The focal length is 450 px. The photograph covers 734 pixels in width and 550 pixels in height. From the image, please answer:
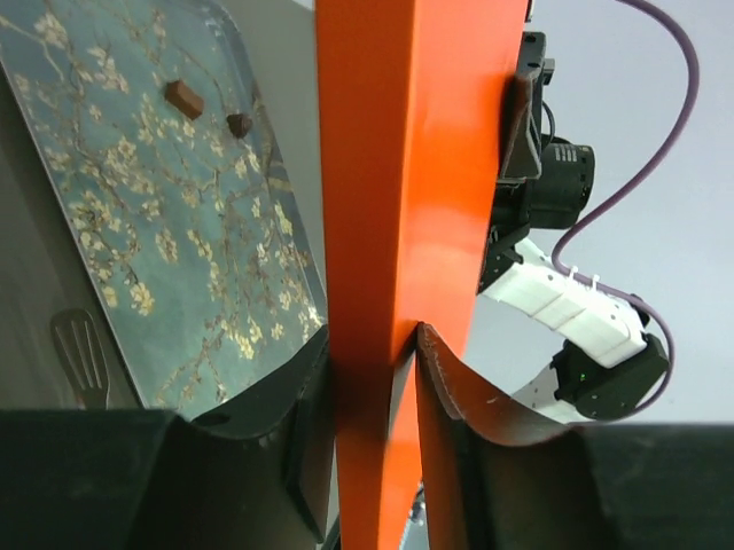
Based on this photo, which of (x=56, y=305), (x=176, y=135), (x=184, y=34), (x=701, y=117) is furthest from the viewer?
(x=701, y=117)

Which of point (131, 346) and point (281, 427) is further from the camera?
point (131, 346)

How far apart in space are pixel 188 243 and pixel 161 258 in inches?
1.46

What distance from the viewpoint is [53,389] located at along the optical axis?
0.28 metres

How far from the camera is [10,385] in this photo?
26.2 centimetres

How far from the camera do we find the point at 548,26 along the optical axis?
0.77 meters

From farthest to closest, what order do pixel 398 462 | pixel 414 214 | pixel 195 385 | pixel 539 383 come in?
pixel 539 383 → pixel 195 385 → pixel 398 462 → pixel 414 214

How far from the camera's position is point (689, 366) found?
0.85 meters

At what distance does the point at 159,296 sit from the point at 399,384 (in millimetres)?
310

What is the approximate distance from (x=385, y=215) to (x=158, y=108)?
40.5 cm

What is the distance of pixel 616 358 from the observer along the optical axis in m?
0.47

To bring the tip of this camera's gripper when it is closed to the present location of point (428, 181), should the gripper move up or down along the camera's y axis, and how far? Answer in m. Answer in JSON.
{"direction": "up", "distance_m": 0.041}

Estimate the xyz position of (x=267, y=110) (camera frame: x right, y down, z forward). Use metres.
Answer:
(-0.141, -0.221, 0.597)

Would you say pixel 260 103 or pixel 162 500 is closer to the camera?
pixel 162 500

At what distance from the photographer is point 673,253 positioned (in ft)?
2.63

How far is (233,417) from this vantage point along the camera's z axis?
74 mm

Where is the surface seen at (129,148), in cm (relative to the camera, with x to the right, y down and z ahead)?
(-20.4, -10.7, 37.2)

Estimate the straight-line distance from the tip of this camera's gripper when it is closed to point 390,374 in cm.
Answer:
3.6

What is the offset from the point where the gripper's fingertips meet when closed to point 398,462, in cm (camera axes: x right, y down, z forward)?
(0.8, 4.4, 0.3)

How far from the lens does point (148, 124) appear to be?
39.6 cm

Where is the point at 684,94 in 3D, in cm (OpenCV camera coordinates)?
(51.4, -29.9, 73.1)

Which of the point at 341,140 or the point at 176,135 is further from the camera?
the point at 176,135

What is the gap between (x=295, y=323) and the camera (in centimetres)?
54.9

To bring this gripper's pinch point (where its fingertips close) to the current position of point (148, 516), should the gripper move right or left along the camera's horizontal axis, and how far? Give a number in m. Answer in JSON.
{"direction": "left", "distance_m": 0.017}

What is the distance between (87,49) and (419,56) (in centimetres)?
39.3

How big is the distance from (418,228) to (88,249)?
12.03 inches
